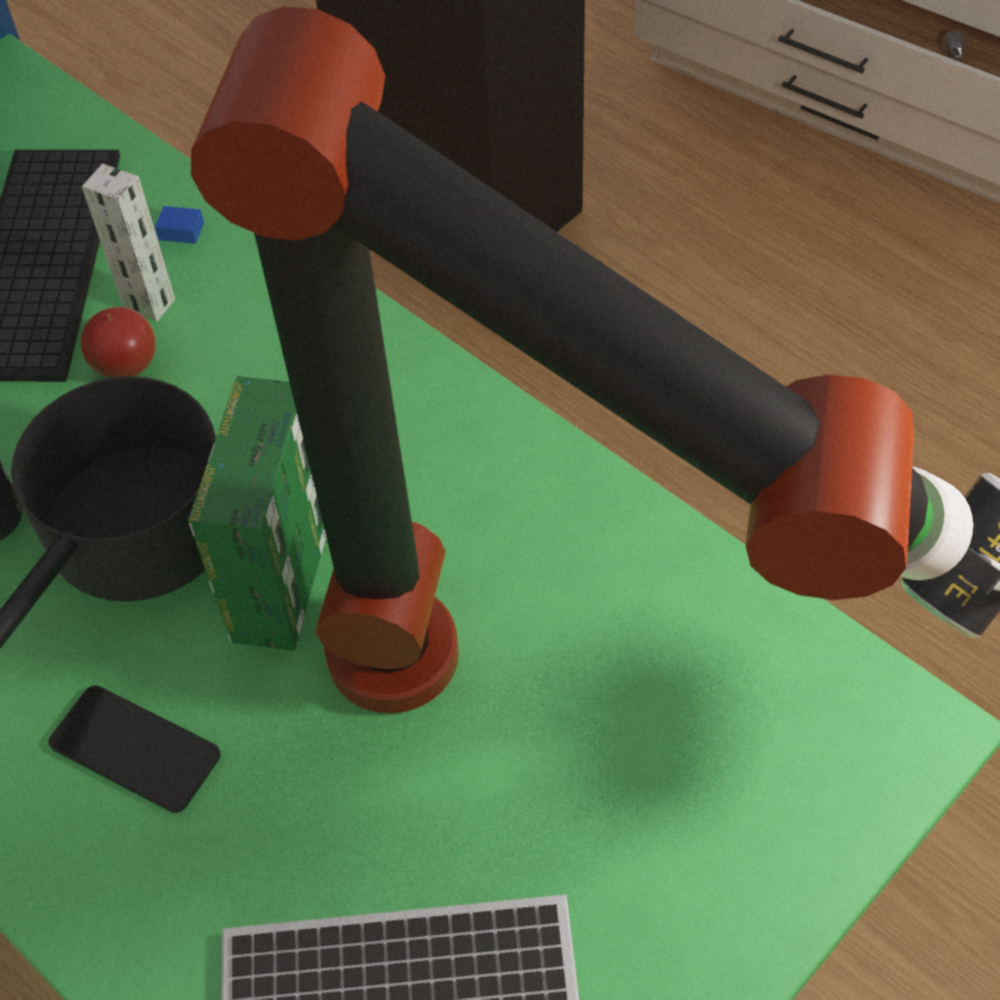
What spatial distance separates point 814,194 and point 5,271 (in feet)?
5.86

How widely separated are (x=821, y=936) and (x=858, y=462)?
0.58 metres

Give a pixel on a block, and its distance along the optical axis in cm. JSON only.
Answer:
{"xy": [179, 224], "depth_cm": 186.5}

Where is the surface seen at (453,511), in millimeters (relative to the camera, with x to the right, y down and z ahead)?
(-48, 12, 1647)

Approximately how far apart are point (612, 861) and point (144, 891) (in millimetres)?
418

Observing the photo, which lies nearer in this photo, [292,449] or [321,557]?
[292,449]

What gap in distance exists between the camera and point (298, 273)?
41.60 inches

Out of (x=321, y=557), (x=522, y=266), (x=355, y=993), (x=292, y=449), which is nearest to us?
(x=522, y=266)

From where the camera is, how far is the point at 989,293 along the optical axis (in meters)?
2.97

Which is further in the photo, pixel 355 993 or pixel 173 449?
pixel 173 449

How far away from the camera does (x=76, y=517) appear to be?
5.428 ft

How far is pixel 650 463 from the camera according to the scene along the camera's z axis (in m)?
2.77

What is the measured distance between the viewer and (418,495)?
1.66 meters

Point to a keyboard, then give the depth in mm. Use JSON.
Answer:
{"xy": [45, 259], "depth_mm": 1849}

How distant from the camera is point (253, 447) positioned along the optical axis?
143.3cm

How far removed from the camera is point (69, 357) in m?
1.77

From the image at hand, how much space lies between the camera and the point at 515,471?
167.4cm

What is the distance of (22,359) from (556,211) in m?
1.49

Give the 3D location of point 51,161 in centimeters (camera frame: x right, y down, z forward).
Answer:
(-54.6, -41.2, 194.4)
